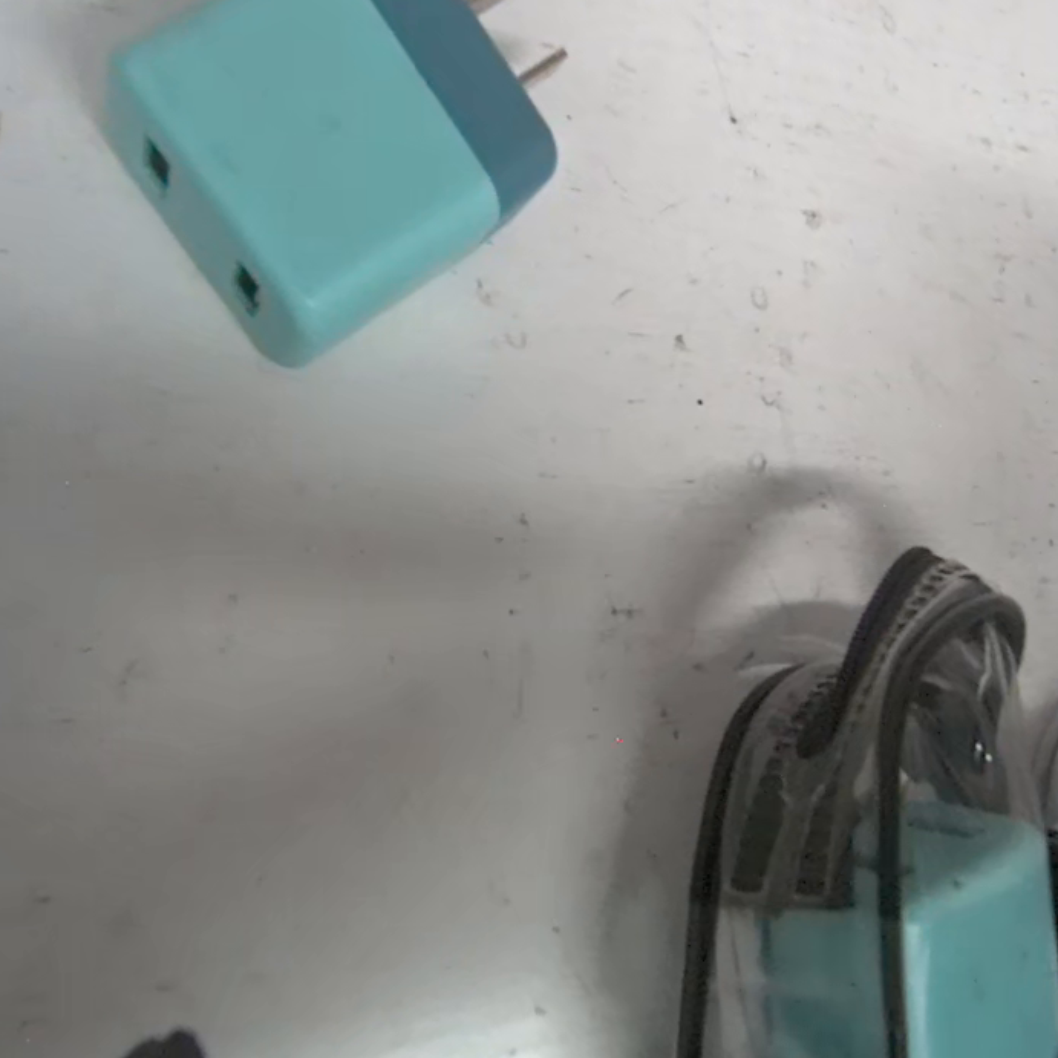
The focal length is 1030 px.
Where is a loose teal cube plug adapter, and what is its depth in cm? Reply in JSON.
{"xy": [326, 135], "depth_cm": 13.0}
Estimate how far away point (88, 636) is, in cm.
13.4
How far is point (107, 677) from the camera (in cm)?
13.4
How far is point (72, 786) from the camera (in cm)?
13.1
